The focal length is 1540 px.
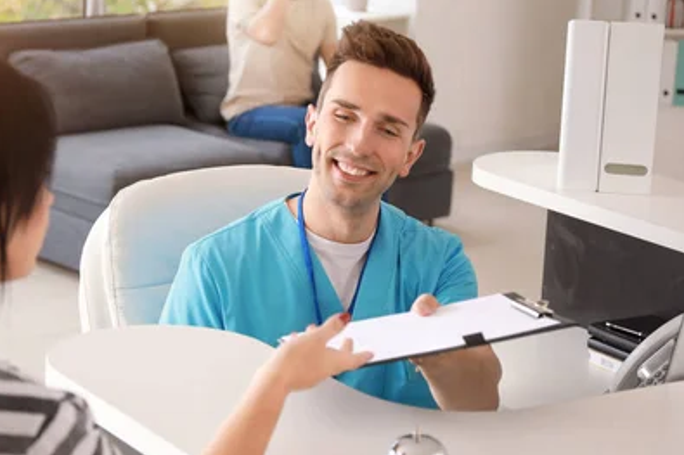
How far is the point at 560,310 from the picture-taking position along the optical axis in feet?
10.5

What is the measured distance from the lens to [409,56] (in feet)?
7.68

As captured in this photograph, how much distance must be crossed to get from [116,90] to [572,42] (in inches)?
120

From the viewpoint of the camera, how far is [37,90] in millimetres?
1330

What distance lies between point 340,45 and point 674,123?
4.86 metres

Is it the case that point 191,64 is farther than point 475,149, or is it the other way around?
point 475,149

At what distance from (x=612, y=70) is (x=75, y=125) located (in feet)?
9.96

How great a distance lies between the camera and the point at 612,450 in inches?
68.5

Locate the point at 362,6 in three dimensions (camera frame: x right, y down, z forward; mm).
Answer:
(93, -989, 6853)

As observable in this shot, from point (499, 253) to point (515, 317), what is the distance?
3.93 m

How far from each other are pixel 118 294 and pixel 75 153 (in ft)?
9.09

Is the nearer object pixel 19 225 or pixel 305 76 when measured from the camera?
pixel 19 225

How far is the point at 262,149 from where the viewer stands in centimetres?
557

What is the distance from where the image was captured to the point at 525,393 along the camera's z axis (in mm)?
2374

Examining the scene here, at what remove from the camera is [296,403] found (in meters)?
1.80

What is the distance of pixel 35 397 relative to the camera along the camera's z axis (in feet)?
4.32

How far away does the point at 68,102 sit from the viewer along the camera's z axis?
5.50 m

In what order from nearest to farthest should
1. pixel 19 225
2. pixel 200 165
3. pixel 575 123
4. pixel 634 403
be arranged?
pixel 19 225, pixel 634 403, pixel 575 123, pixel 200 165

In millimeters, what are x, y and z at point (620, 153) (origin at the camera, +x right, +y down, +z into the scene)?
(518, -138, 2875)

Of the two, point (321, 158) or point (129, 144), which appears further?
point (129, 144)

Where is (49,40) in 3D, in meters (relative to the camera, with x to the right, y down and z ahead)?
(-1.10, -0.70, 5.72)

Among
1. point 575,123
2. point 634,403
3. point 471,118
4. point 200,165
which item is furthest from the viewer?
point 471,118

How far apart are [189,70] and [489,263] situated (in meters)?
1.43
